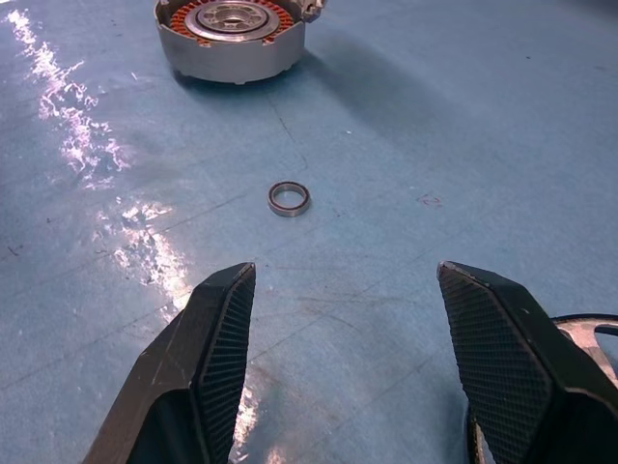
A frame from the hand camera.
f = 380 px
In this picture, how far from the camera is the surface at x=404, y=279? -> 0.155 m
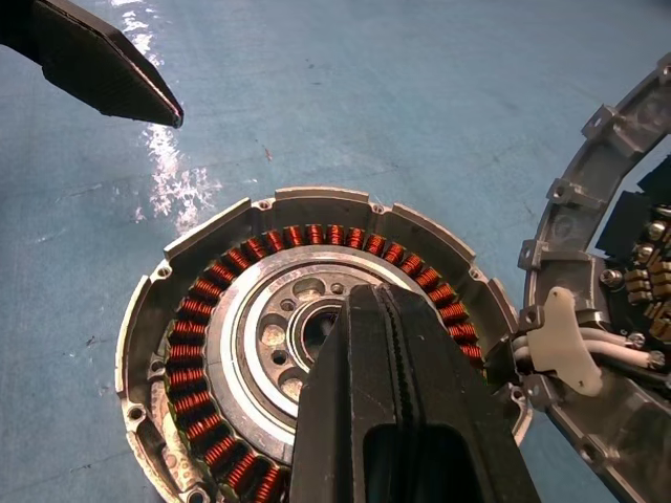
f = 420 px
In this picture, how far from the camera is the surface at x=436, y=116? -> 0.230 m
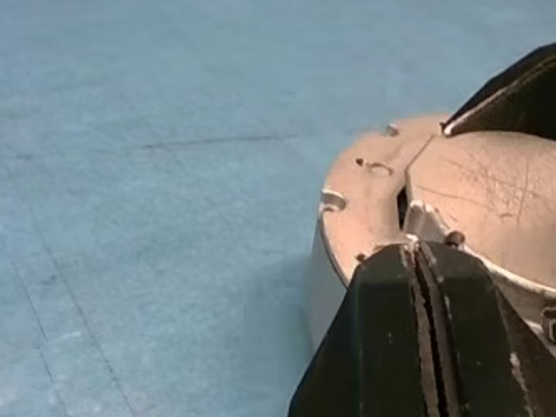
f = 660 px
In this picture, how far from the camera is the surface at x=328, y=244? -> 0.118 m
